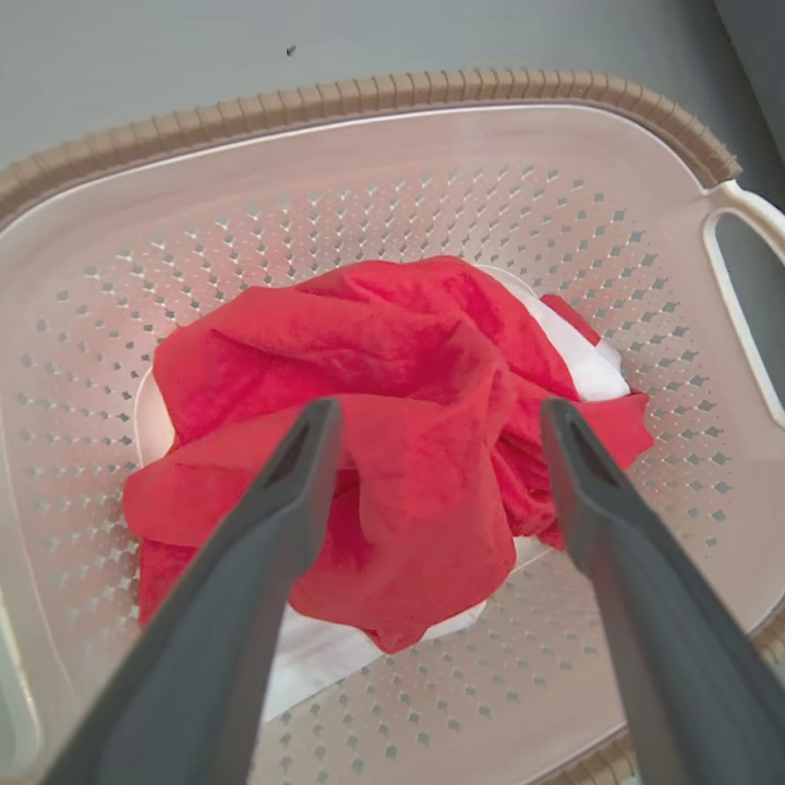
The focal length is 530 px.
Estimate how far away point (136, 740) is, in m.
0.050
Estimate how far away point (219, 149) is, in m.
0.174
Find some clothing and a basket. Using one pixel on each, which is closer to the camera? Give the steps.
Clothing: pixel (405, 339), depth ~ 21.6 cm
Basket: pixel (541, 172), depth ~ 24.4 cm
Depths: 21.6 < 24.4
Closer: clothing
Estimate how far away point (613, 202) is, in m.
0.251
